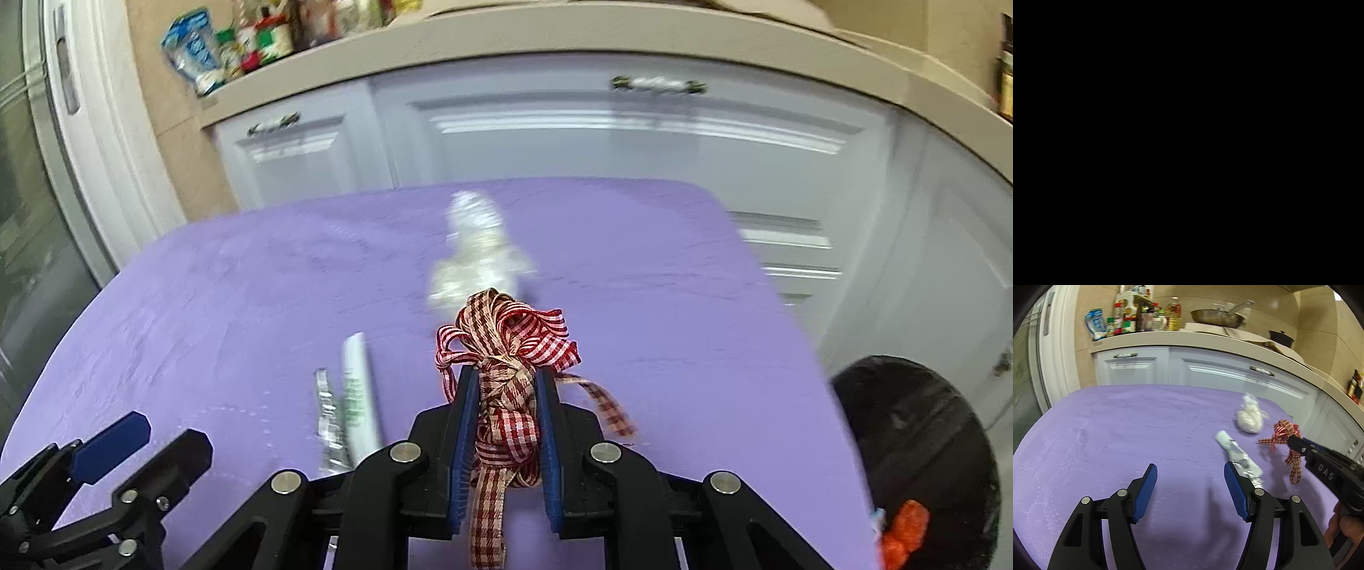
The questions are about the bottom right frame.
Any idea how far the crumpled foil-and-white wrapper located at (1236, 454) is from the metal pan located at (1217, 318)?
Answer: 69.3 centimeters
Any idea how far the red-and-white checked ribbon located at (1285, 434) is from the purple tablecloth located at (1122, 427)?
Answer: 27.0 centimeters
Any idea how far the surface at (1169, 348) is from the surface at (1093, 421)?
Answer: 41.3 centimeters
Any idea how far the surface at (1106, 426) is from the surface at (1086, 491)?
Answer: 13.5 centimeters
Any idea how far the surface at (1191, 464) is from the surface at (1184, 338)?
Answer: 47.3 centimeters
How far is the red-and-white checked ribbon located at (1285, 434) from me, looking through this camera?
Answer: 16.1 centimeters
